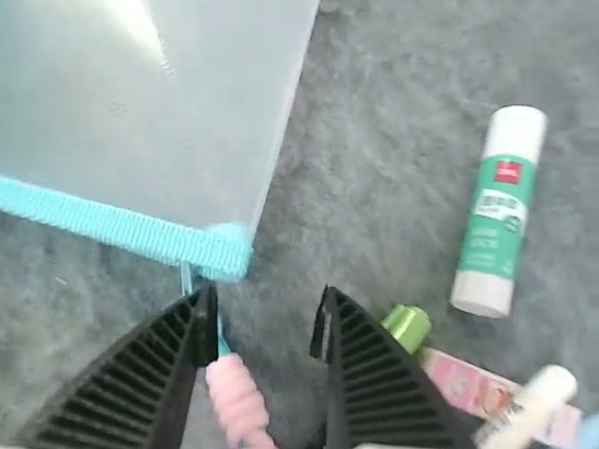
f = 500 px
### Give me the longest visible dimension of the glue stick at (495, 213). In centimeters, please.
close to 8.3 cm

